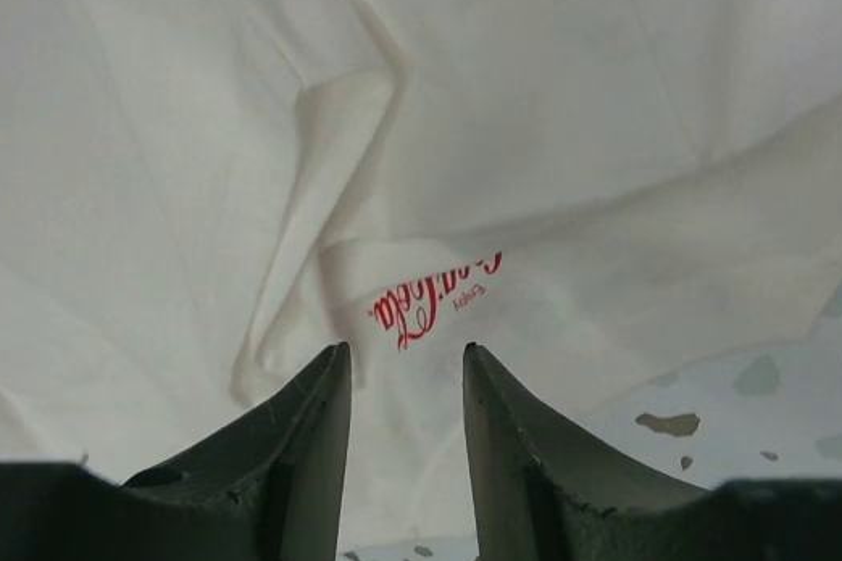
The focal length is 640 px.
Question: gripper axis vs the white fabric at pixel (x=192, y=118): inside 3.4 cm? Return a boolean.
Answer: False

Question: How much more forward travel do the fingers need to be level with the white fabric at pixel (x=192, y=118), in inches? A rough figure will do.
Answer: That'd be 4 in.

